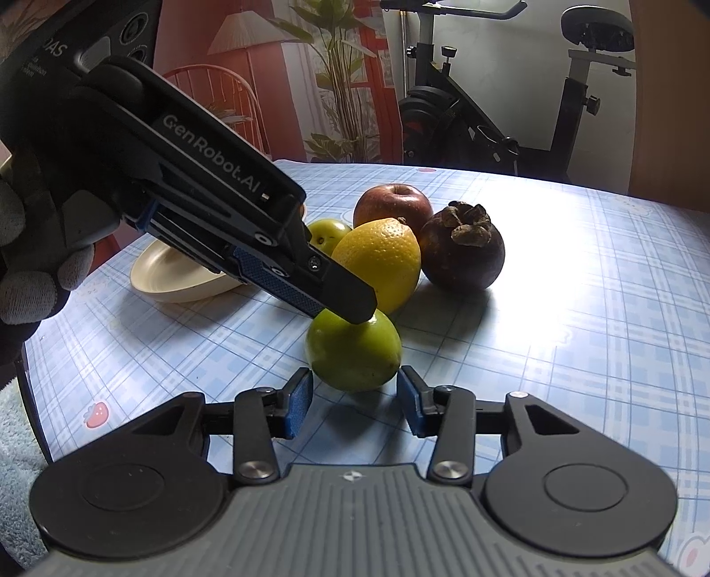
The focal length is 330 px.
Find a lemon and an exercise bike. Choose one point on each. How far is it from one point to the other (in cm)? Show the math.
Lemon: at (380, 251), depth: about 18.6 cm
Exercise bike: at (447, 131), depth: about 103.3 cm
Offset in the image plane: about 63.0 cm
Depth offset = 103.3 - 18.6 = 84.7 cm
Straight-line distance = sqrt(offset in the image plane^2 + depth offset^2) = sqrt(63.0^2 + 84.7^2) = 105.6 cm
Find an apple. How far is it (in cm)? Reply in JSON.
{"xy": [385, 201], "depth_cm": 23.2}
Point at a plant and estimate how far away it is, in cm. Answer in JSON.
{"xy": [333, 18], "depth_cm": 78.2}
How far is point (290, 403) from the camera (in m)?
0.097
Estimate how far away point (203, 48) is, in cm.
65.1
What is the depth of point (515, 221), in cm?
28.9
